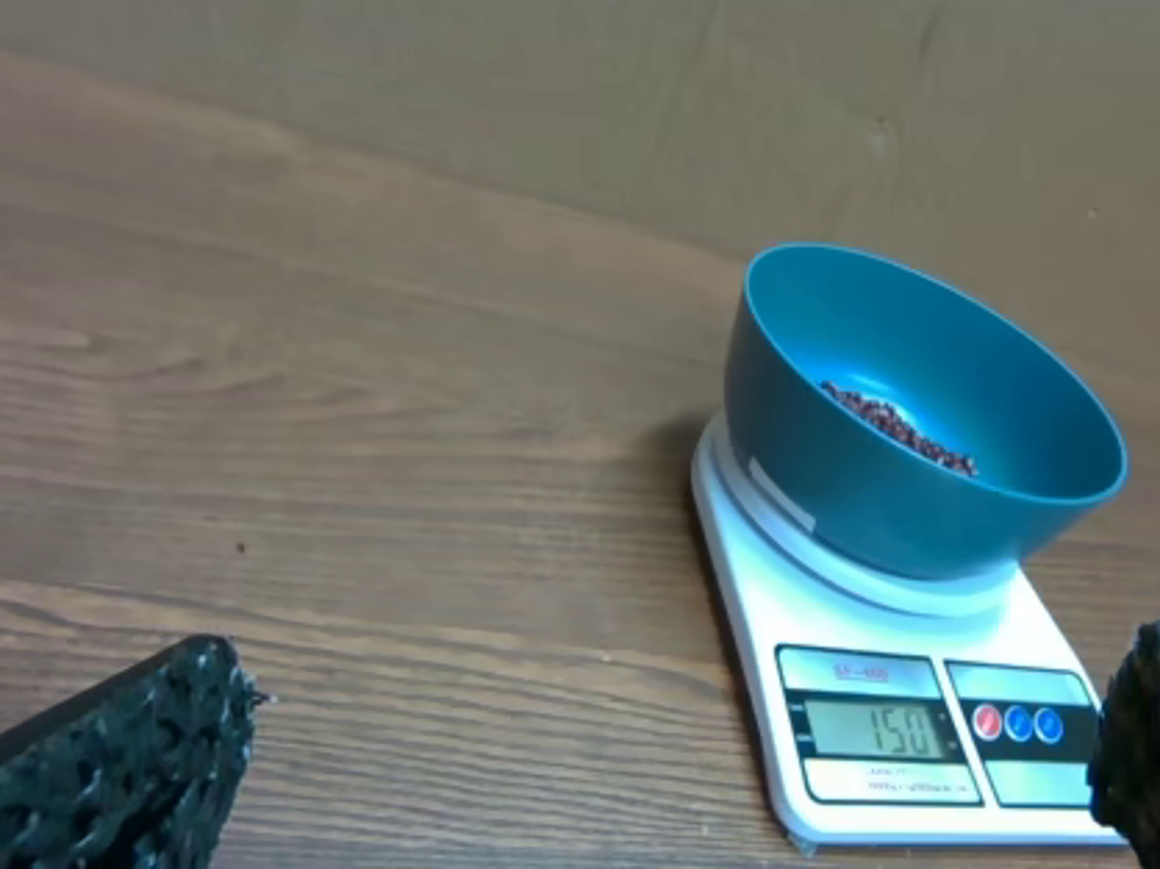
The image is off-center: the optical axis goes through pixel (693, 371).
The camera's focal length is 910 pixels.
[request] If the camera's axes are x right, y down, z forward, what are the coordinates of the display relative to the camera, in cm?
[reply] [5.6, 12.0, 30.2]
